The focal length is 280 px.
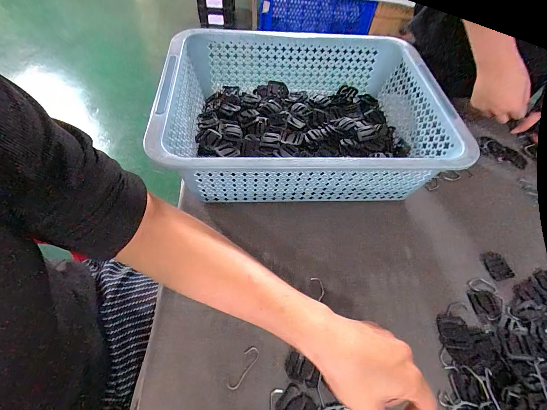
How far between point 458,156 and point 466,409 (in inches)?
10.57

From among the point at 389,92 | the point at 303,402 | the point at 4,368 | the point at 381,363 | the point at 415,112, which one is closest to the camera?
the point at 381,363

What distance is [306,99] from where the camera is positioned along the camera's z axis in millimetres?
502

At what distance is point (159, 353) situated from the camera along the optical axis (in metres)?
0.299

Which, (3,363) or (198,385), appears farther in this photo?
(3,363)

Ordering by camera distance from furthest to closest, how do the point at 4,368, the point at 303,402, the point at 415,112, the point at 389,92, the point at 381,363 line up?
the point at 389,92 → the point at 415,112 → the point at 4,368 → the point at 303,402 → the point at 381,363

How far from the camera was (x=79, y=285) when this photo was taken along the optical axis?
0.370 metres

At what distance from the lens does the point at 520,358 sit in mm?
303

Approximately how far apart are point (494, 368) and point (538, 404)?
0.040 metres

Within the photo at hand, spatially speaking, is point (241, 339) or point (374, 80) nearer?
point (241, 339)

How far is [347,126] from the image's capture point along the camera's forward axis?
468 millimetres

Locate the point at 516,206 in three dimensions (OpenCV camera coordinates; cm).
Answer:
(39.1, 0.3, 44.7)

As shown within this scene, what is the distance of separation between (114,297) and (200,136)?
269 mm

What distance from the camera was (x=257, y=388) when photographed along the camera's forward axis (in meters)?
0.285

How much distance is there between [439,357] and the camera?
0.312 meters

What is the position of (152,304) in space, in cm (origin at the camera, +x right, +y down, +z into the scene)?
(-17.6, 14.6, 40.6)

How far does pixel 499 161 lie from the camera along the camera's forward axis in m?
0.491

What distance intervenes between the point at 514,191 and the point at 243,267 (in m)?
0.483

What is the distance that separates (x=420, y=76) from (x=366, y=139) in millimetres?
118

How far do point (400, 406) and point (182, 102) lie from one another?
43.4cm

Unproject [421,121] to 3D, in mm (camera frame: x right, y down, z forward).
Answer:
(219, -123, 412)

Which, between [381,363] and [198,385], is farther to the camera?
[198,385]

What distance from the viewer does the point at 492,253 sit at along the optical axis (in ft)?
1.294
